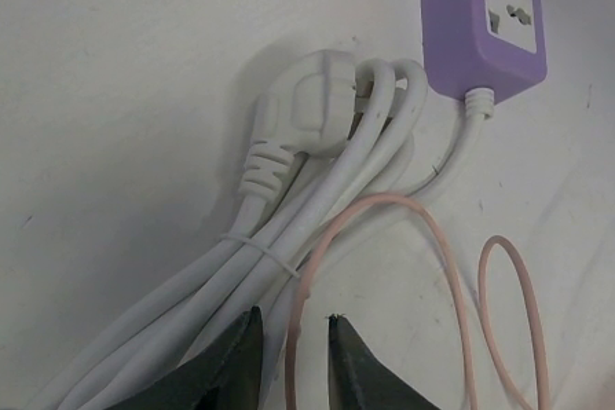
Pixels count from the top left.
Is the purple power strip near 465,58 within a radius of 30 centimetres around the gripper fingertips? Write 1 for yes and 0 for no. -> 1
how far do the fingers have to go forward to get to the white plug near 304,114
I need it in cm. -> Still 6.3 centimetres.
